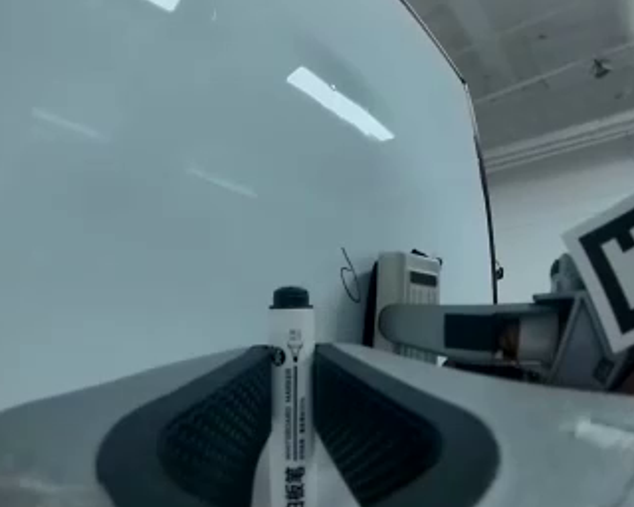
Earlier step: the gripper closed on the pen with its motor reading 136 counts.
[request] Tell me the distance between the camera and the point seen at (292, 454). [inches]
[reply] ~4.4 in
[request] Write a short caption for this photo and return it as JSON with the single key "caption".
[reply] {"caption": "A gripper holding a marker pen in front of a whiteboard"}
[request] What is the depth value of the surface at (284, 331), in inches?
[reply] ~4.3 in
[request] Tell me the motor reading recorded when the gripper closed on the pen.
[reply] 136 counts
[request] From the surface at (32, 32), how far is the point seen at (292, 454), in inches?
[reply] ~9.1 in
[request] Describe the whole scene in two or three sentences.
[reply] A white marker with a dark cap is held between two gripper fingers, with a large whiteboard reflecting ceiling lights behind it. To the right are a pale boxy device with a small dark panel, a grey arm-like part and part of a black-and-white square-patterned tag. A pale wall and ceiling are visible at the upper right.
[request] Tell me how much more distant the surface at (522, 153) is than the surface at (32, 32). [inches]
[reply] ~103.2 in
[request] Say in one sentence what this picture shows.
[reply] A gripper with dark, textured pads holds a white marker pen with a dark cap upright in front of a large glossy board.
